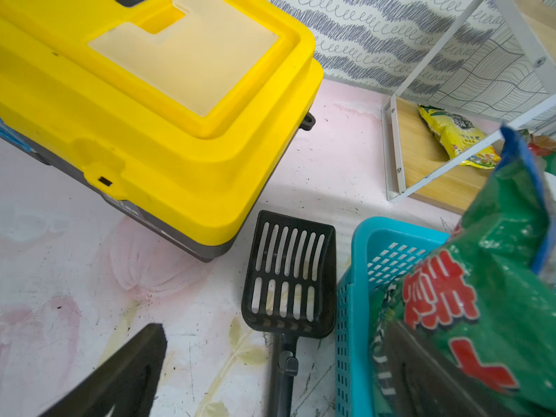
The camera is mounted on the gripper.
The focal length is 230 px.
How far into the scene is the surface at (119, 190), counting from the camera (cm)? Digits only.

12.6

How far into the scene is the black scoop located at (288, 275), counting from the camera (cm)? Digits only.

27.2

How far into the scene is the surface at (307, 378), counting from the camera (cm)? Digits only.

23.8

